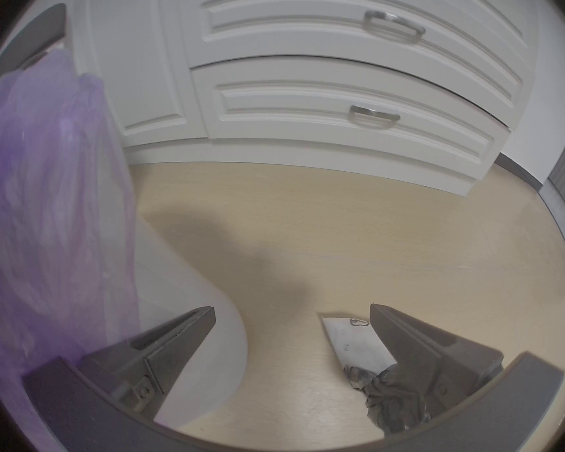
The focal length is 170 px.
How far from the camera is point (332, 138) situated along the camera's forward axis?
1.150 feet

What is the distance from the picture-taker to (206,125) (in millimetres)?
370

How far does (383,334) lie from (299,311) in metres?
0.175

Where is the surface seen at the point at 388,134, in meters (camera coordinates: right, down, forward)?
(0.236, -0.204, 0.308)

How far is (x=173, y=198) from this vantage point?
39.0cm

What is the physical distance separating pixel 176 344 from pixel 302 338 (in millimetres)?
201

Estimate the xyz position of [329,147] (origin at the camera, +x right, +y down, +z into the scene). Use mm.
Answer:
(113, -190, 378)

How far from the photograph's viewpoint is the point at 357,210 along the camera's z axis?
0.346 metres

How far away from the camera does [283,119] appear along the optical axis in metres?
0.338

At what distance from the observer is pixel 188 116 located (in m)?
0.353

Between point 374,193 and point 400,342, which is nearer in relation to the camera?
point 400,342

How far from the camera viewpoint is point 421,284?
0.237 meters

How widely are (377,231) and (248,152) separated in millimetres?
371

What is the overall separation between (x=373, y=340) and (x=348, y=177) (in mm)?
371

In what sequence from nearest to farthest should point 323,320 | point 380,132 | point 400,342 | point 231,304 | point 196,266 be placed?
point 400,342
point 323,320
point 231,304
point 196,266
point 380,132

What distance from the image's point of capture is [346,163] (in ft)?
1.331

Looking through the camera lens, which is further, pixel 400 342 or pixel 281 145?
pixel 281 145

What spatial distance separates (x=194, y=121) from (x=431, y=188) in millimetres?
688

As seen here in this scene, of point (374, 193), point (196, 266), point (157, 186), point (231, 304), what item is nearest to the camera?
point (231, 304)

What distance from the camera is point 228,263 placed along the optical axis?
283 millimetres

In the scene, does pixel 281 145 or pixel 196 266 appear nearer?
pixel 196 266

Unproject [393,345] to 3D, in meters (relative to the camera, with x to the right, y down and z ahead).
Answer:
(0.055, 0.060, 0.064)

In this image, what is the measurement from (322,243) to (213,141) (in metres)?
0.388
